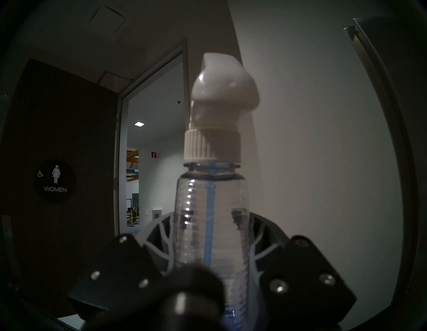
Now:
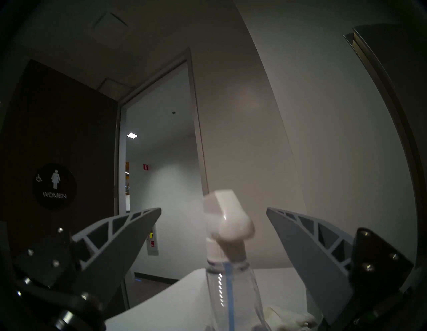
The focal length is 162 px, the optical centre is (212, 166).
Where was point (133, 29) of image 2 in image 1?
[129, 21]
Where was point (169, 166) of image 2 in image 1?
[175, 155]
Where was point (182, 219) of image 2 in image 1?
hidden
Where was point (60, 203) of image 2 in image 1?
[61, 196]
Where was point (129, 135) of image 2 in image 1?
[136, 124]
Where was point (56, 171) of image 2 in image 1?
[57, 167]
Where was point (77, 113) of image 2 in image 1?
[76, 108]
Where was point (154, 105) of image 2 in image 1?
[159, 94]
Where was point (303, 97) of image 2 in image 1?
[282, 109]
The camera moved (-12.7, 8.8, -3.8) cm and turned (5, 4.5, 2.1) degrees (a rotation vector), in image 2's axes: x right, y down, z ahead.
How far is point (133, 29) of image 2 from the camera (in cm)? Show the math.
In image 1: (129, 21)
Lens distortion: too large to triangulate
Estimated depth ≈ 111.6 cm
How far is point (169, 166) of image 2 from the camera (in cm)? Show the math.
In image 1: (175, 155)
Lens distortion: small
Without the rotation = (175, 155) rotated by (-5, -4.5, -2.1) degrees = (161, 171)
Disparity in x = 161 - 169 = -8 px, too small to triangulate
Estimated depth ≈ 312.8 cm
